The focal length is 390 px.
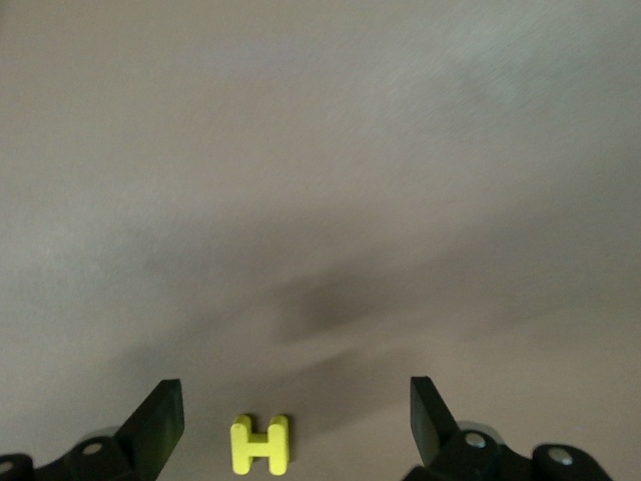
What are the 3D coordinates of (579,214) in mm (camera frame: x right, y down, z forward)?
(126, -13, 188)

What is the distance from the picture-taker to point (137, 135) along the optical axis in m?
0.189

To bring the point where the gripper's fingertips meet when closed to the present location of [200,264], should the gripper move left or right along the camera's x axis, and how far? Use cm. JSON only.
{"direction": "left", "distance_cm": 5.2}

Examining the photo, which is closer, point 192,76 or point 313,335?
point 192,76

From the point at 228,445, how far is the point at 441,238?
0.165 m

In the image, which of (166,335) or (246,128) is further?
(166,335)

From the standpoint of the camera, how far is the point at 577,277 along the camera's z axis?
194 mm

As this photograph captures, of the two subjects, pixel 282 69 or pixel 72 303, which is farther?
pixel 72 303

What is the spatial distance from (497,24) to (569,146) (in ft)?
0.217

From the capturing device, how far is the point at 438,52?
6.98 inches

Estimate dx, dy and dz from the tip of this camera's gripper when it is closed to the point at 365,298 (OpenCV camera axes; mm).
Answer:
(33, -31, 36)

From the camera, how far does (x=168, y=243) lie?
7.80 inches

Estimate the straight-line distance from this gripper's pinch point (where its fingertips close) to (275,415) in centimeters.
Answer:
6.4

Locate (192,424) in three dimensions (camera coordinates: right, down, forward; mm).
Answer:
(-73, 103, 217)

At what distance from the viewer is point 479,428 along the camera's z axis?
20.7 cm

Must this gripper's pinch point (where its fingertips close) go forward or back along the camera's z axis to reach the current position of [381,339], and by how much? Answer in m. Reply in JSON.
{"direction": "forward", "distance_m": 0.040}

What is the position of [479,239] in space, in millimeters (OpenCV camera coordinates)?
(78, -1, 192)

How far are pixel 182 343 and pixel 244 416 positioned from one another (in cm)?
5.3

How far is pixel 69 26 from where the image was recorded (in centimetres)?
18.1

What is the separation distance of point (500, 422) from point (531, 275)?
84mm

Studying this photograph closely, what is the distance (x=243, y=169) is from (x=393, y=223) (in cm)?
7.8

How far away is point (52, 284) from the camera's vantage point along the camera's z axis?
8.05 inches

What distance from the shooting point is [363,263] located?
19.7 cm

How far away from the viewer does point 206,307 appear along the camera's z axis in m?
0.204
